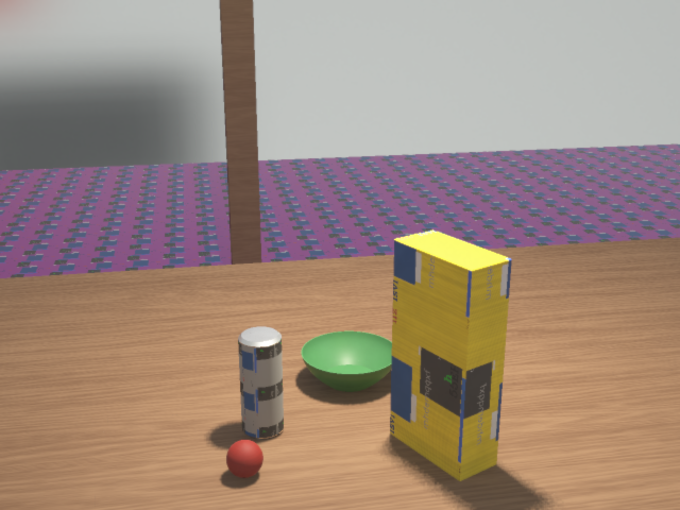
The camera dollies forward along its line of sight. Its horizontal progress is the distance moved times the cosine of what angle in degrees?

19°

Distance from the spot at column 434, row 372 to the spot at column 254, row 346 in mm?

215 millimetres

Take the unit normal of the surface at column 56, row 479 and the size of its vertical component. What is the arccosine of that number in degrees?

0°

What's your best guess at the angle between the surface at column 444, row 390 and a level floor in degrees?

90°

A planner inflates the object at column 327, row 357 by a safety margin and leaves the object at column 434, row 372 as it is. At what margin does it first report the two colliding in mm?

75 millimetres

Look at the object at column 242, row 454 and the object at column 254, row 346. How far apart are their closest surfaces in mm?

50 millimetres

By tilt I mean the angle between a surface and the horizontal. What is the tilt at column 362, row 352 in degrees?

49°

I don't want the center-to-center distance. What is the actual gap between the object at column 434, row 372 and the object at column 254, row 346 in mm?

135 millimetres

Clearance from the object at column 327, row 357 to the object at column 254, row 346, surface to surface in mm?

78 millimetres

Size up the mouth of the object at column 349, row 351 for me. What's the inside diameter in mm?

134 millimetres

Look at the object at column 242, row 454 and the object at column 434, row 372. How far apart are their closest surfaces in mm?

173 millimetres

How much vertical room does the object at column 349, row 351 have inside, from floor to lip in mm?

40 millimetres

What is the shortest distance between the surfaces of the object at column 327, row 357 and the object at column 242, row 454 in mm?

173 millimetres

